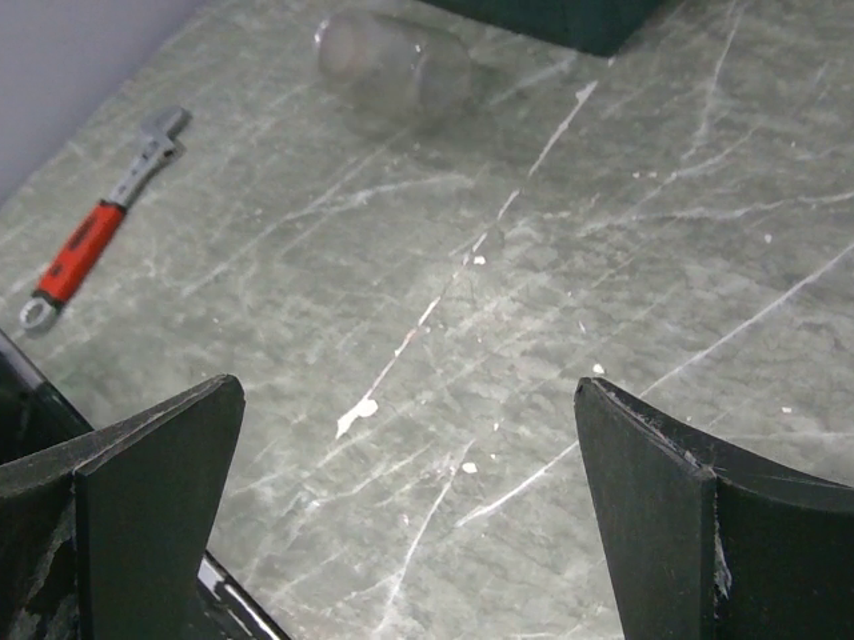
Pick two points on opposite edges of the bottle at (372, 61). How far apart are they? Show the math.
Actual size ≈ 13.3 cm
Opposite edges: (314, 47), (471, 86)
Size in the image = √((471 − 314)² + (86 − 47)²) = 162 px
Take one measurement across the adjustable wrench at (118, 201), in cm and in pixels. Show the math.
Actual size ≈ 25.2 cm
Opposite edges: (33, 332), (180, 108)
Size in the image = √((180 − 33)² + (332 − 108)²) = 268 px
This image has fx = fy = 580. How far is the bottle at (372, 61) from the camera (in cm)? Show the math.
Depth = focal length × actual size / size in the image = 580 × 13.3 / 162 = 47.6 cm
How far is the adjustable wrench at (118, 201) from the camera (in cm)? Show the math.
Depth = focal length × actual size / size in the image = 580 × 25.2 / 268 = 54.5 cm
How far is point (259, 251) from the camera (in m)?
0.466
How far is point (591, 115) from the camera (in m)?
0.431
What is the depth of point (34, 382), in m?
0.471
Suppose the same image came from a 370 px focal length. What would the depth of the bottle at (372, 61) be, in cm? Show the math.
Depth = focal length × actual size / size in the image = 370 × 13.3 / 162 = 30.4 cm
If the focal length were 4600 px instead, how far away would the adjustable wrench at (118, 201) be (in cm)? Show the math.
Depth = focal length × actual size / size in the image = 4600 × 25.2 / 268 = 432.5 cm
